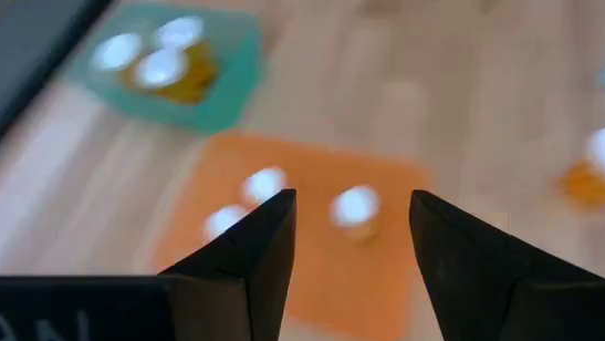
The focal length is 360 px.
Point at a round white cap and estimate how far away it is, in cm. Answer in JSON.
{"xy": [356, 203], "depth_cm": 26.2}
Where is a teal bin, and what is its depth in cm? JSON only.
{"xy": [231, 28], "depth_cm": 40.2}
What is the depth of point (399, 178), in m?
0.29
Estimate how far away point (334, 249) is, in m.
0.32
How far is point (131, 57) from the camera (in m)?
0.37
